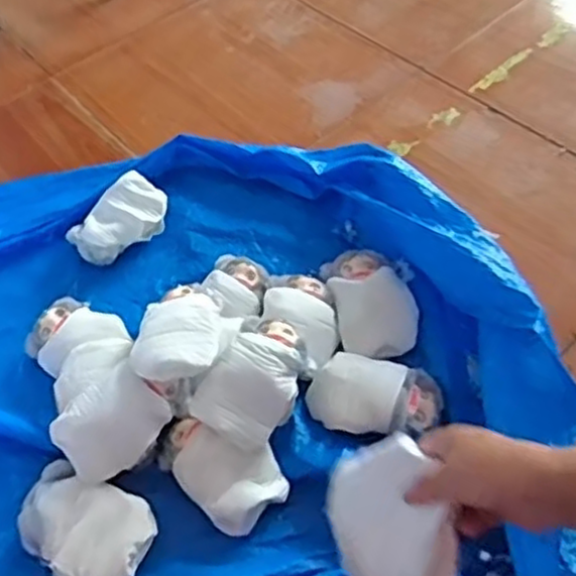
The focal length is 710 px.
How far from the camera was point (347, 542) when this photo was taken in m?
0.634

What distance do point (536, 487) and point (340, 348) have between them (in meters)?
0.573

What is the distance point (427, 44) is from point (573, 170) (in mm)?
474

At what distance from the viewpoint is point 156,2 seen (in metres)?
1.658

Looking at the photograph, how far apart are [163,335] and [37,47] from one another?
95.2cm

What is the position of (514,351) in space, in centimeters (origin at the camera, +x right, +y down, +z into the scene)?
(30.2, 8.0, 98.5)

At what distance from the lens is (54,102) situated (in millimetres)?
1466

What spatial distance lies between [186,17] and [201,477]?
1110 mm

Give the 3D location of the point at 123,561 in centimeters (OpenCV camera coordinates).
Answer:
(-19.9, 32.3, 90.7)

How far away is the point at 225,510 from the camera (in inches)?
37.34

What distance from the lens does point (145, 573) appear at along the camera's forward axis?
0.940 meters

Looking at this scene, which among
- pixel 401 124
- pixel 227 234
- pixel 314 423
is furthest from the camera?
pixel 401 124

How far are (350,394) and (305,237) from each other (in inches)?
13.56

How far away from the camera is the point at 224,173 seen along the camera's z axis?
4.268ft

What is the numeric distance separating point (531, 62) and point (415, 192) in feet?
1.721

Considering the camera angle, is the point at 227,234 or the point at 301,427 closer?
the point at 301,427

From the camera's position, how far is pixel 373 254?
3.847 feet

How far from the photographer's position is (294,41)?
155.0cm

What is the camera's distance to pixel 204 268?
1208mm

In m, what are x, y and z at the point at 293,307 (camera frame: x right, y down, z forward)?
(0.007, 0.025, 1.079)

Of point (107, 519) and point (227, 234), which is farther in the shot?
point (227, 234)

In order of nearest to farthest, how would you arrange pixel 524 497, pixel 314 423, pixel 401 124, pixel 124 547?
pixel 524 497 → pixel 124 547 → pixel 314 423 → pixel 401 124

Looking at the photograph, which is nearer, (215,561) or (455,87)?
(215,561)
